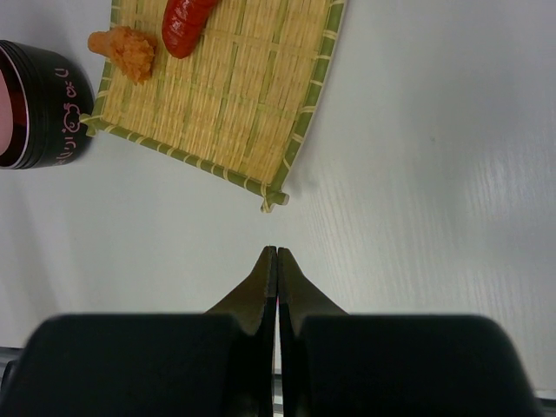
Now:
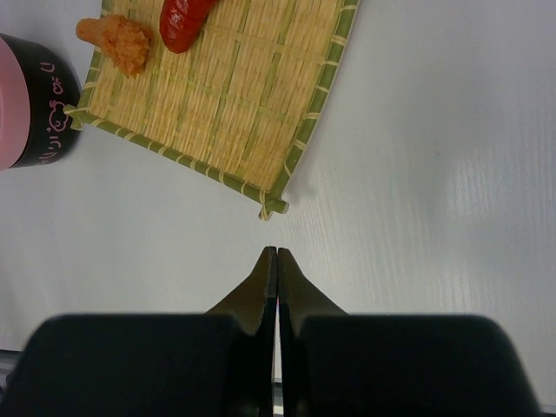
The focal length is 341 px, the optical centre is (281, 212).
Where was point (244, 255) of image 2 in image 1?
[251, 249]
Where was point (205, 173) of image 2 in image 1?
[210, 171]
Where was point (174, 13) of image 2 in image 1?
[174, 20]
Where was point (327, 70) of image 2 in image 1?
[320, 64]
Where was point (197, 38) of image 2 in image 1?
[198, 43]
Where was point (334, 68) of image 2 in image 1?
[327, 61]
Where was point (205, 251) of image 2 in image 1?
[214, 247]
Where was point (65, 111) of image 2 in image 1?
[80, 119]
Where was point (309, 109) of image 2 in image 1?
[305, 103]
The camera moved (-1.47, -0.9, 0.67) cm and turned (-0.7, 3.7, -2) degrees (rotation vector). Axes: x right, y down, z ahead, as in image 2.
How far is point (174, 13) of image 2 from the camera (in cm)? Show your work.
In image 1: (174, 20)
Lens distortion: small
Corrected for the turn = (174, 20) rotated by (0.7, -3.7, 2) degrees = (156, 6)
Disparity in x = 156 − 174 = -18 px
Pixels from centre = 156 − 281 = -125 px
Depth = (focal length × move right − pixels from centre × move ahead) ÷ disparity = (341 × (-1.47) − (-125) × 0.67) ÷ (-18) = (-501.27 − (-83.75)) ÷ (-18) = -417.52 ÷ (-18) = 23.2 cm
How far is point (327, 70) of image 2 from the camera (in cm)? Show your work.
In image 1: (320, 64)
Lens distortion: small
Corrected for the turn = (320, 64) rotated by (0.7, -3.7, 2) degrees = (303, 61)
Disparity in x = 303 − 327 = -24 px
Pixels from centre = 303 − 281 = 22 px
Depth = (focal length × move right − pixels from centre × move ahead) ÷ disparity = (341 × (-1.47) − 22 × 0.67) ÷ (-24) = (-501.27 − 14.74) ÷ (-24) = -516.01 ÷ (-24) = 21.5 cm
